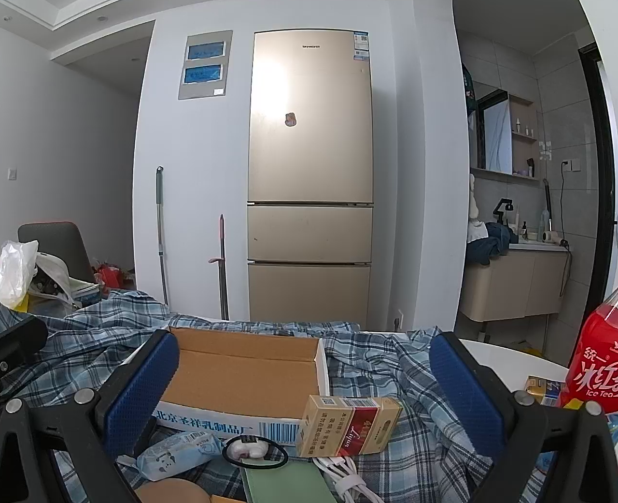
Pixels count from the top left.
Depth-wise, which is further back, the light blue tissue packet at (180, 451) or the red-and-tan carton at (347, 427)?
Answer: The red-and-tan carton
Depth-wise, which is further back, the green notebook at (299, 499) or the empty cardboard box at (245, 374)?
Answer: The empty cardboard box
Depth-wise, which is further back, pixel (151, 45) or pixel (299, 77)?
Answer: Pixel (151, 45)
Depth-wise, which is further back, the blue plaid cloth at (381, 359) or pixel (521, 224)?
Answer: Pixel (521, 224)
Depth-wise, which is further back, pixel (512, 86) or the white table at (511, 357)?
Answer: Pixel (512, 86)
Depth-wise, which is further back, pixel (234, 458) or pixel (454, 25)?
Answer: Pixel (454, 25)
